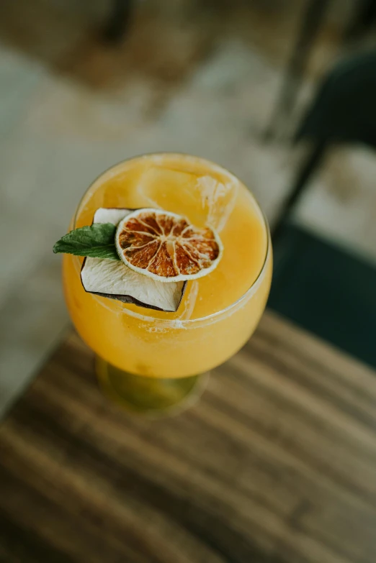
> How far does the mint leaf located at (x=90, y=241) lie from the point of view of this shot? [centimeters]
34.4
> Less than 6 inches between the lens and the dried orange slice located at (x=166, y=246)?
No.
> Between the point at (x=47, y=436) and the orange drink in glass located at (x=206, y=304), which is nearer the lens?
orange drink in glass located at (x=206, y=304)
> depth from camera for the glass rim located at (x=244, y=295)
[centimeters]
35.9
